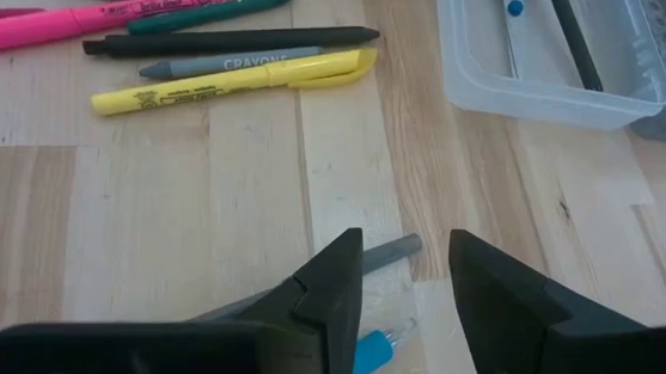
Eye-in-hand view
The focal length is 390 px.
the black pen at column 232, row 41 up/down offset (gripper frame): 51 millimeters up
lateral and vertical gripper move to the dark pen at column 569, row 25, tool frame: 122 millimeters to the right, then 60 millimeters up
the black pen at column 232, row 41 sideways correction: 82 millimeters to the left
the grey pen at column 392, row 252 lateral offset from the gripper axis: 1 millimeter to the left
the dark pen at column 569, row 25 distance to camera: 259 millimeters
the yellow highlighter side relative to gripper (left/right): left
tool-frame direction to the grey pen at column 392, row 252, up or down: down
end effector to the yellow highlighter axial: 94 millimeters
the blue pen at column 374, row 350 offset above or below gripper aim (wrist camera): 65 millimeters down
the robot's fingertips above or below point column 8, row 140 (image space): below
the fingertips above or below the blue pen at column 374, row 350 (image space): above
